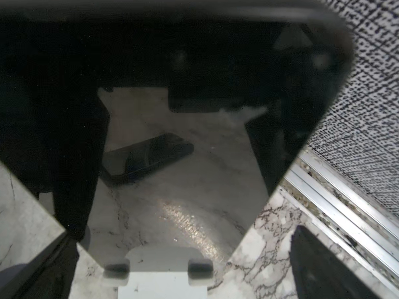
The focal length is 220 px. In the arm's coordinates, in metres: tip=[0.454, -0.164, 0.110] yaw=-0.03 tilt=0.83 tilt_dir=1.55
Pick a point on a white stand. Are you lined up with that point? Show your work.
White stand: pixel (160, 291)
Where the gripper would land if lowered straight down: (175, 226)
Gap right in the picture ~ -0.012 m
Gap up in the picture ~ -0.041 m
Picture right, in the arm's axes = (cos(yaw), sin(yaw)) = (cos(-0.03), sin(-0.03)) = (1.000, -0.030)
Picture up, in the arm's axes = (-sin(yaw), cos(yaw)) = (0.030, 1.000)
Move = gap right * picture right + gap up * picture up = -0.012 * (1.000, -0.030) + (-0.041) * (0.030, 1.000) = (-0.013, -0.041) m
Goal = tip + move = (0.454, -0.164) + (-0.013, -0.041) = (0.441, -0.205) m
Distance to move = sqrt((-0.013)**2 + (-0.041)**2) = 0.043 m
Lined up (within 0.02 m)? 0.043 >= 0.02, so no
